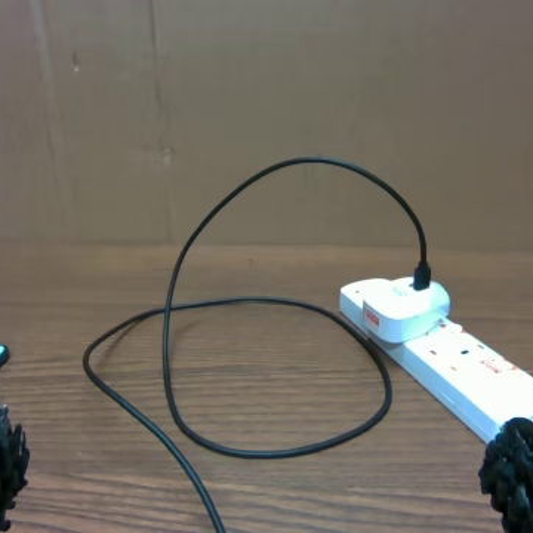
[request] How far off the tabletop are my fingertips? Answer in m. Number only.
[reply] 0.18
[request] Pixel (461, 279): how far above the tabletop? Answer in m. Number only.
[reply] 0.00
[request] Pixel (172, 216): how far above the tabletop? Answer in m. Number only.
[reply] 0.04
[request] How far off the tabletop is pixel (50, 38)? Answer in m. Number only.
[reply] 0.25
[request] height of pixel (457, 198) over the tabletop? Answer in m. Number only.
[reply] 0.07
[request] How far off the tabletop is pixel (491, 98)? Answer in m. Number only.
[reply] 0.18
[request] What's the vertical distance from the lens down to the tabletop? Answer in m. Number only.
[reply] 0.26
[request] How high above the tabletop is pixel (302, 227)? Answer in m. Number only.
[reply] 0.02
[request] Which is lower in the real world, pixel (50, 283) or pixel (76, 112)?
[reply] pixel (50, 283)
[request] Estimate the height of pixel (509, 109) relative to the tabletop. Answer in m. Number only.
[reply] 0.17
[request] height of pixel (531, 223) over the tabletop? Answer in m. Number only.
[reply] 0.03
